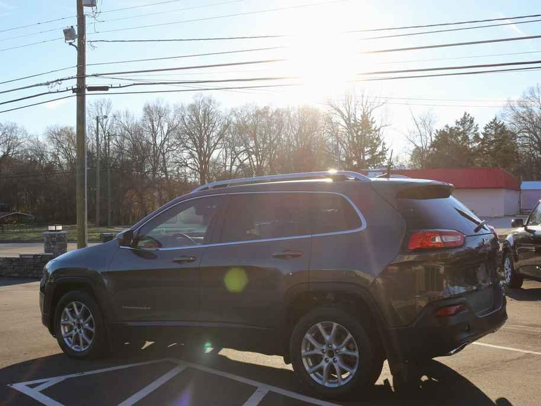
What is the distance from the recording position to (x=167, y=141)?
242ft

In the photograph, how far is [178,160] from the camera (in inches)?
2855

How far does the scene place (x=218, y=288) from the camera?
5339 millimetres

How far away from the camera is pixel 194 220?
593 centimetres

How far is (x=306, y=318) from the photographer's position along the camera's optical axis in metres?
4.86

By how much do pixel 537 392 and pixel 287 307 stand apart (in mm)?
2322

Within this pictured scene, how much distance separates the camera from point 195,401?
485 centimetres

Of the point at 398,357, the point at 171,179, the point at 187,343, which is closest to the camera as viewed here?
the point at 398,357

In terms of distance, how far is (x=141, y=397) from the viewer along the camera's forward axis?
195 inches

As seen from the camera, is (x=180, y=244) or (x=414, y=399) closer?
(x=414, y=399)

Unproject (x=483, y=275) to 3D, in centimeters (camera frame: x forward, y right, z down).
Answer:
(496, 189, 64)

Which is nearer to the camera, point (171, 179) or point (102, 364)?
point (102, 364)

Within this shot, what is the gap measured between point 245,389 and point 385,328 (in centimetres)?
153

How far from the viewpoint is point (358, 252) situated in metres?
4.64

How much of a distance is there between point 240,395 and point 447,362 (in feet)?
7.76

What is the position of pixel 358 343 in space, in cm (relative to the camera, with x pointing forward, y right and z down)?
(459, 73, 116)

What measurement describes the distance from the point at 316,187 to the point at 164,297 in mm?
1952

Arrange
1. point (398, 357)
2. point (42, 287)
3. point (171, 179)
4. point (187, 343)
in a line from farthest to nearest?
point (171, 179) → point (42, 287) → point (187, 343) → point (398, 357)

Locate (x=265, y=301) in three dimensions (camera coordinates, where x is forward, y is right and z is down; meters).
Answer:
(5.04, -0.04, 0.89)

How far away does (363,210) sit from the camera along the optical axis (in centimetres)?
479

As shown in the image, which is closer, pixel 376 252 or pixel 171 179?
pixel 376 252

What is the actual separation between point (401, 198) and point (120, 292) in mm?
3157

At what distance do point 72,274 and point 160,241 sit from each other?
1227 millimetres
